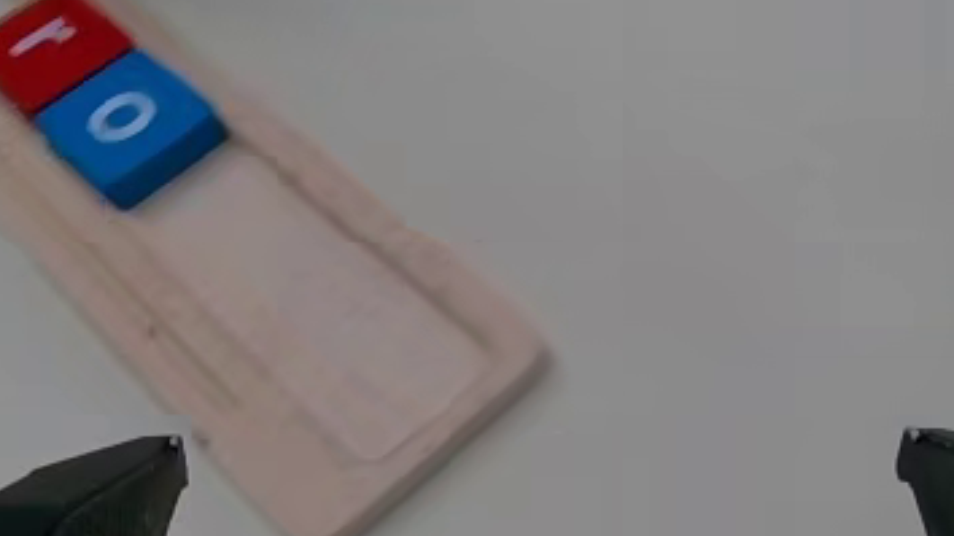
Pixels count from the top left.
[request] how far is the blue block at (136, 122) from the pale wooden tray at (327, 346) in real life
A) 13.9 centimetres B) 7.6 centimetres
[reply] B) 7.6 centimetres
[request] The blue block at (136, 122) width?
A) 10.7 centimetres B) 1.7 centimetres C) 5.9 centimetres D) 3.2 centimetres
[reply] D) 3.2 centimetres
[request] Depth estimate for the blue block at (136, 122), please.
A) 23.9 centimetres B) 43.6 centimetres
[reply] A) 23.9 centimetres
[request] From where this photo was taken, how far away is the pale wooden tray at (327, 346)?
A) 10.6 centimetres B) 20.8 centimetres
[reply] B) 20.8 centimetres
